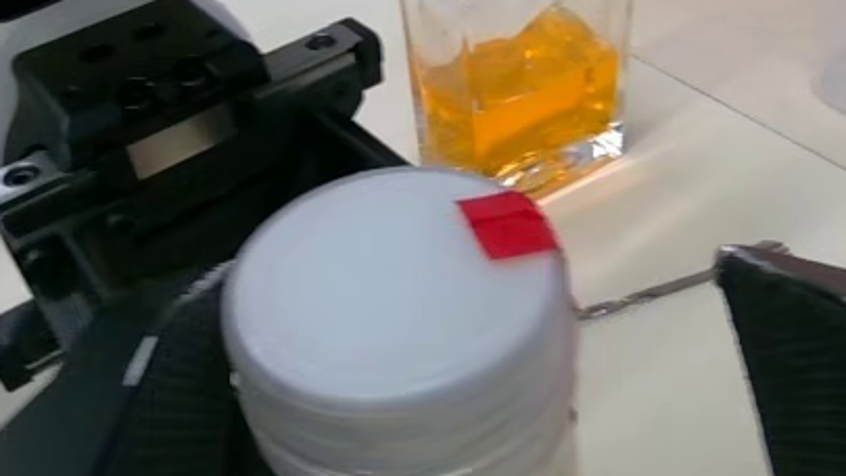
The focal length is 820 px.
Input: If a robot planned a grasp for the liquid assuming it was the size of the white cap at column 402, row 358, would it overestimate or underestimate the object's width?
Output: underestimate
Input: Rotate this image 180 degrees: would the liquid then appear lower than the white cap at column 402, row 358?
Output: yes
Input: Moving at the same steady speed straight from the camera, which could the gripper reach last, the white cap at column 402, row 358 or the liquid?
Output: the liquid
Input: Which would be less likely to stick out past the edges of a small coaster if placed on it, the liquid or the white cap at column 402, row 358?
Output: the white cap
